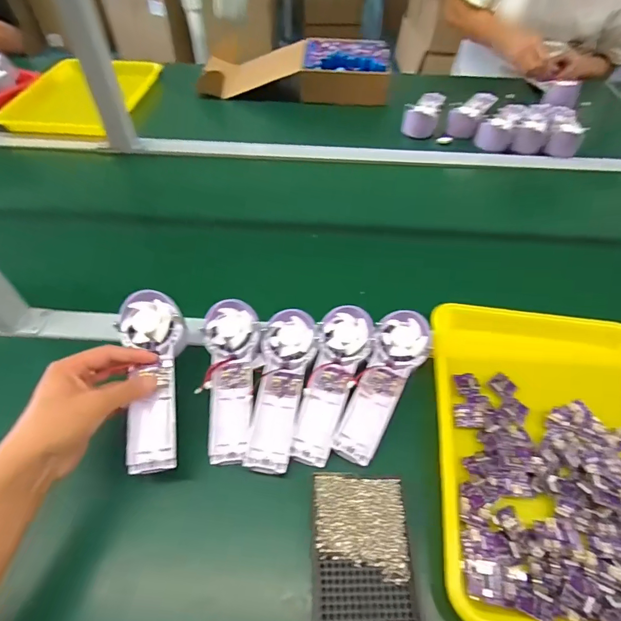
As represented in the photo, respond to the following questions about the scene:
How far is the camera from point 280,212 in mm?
1104

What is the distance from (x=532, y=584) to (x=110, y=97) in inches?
34.67

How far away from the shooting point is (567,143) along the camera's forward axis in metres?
0.78

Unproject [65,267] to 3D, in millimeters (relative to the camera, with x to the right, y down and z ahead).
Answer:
(-441, -78, 729)

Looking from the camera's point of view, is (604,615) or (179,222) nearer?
(604,615)

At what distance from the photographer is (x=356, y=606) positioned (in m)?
0.34

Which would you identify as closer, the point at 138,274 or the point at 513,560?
the point at 513,560

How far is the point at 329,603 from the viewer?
0.34 metres

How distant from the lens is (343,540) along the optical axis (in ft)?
1.19

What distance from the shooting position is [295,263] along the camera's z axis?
1.11 metres

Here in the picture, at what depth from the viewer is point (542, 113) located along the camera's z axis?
83.2cm

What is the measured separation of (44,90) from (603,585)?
4.175 feet

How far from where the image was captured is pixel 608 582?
0.34 meters

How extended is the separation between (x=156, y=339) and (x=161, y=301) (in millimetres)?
41

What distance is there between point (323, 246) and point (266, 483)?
75.6 centimetres

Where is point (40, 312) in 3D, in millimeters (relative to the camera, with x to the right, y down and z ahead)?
(-354, 3, 530)

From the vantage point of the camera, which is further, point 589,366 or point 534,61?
point 534,61

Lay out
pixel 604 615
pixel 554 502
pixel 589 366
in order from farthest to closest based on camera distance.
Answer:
pixel 589 366 > pixel 554 502 > pixel 604 615

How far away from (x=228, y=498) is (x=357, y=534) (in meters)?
0.17

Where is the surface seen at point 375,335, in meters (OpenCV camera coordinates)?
(0.077, 0.029, 0.478)

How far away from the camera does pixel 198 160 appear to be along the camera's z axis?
3.046 ft

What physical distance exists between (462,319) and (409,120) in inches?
19.68

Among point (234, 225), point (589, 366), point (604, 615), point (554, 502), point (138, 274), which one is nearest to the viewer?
point (604, 615)
